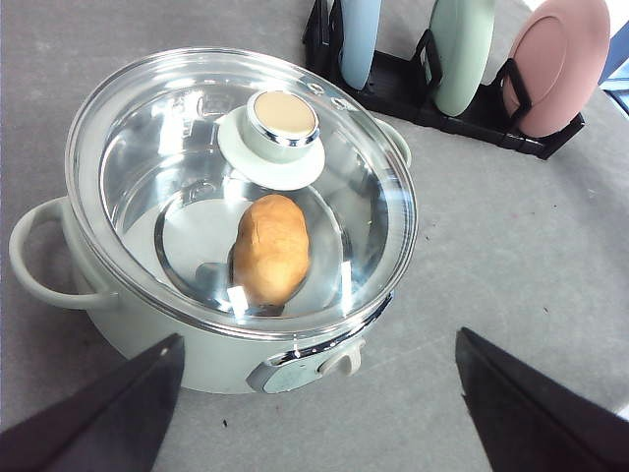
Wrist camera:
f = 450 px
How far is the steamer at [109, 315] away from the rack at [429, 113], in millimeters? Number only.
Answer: 506
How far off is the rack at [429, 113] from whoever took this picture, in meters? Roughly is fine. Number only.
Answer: 0.64
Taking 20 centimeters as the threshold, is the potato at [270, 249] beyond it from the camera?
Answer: yes
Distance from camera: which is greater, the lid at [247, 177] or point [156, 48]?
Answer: point [156, 48]
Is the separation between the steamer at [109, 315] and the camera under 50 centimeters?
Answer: yes
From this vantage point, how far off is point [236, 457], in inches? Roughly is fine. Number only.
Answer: 14
